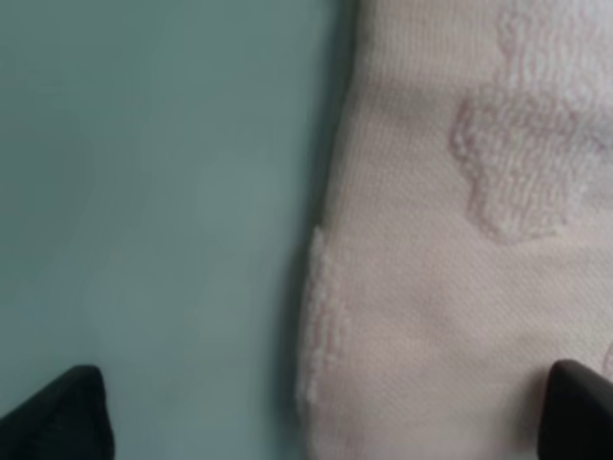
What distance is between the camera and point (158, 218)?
4.41 inches

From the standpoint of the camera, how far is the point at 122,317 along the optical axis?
11.7 cm

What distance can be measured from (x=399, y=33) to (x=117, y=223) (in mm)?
62

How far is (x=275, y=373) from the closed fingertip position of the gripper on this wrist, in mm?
10

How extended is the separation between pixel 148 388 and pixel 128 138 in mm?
52

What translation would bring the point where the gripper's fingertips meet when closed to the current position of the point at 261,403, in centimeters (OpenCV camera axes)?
(-1.3, 0.7, 0.5)

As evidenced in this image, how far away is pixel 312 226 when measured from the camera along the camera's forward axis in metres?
0.115

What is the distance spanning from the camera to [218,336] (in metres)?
0.120

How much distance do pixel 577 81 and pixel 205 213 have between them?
0.073 m

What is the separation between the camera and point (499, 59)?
103mm

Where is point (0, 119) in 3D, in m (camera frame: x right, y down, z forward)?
(-0.055, -0.020, 0.105)

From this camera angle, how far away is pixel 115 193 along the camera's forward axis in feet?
0.361

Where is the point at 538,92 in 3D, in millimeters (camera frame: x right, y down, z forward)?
(41, -25, 106)

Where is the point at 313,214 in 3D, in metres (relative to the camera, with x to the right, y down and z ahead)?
(0.001, -0.004, 0.114)

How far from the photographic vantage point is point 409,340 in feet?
0.385

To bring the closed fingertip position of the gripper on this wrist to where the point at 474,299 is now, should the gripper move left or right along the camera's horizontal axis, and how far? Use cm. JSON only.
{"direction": "right", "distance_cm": 3.1}

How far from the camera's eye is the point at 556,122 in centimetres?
10.8

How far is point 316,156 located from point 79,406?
2.44 inches

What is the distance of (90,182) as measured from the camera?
109 mm

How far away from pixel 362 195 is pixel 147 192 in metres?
0.041

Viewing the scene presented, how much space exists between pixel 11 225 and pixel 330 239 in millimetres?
60
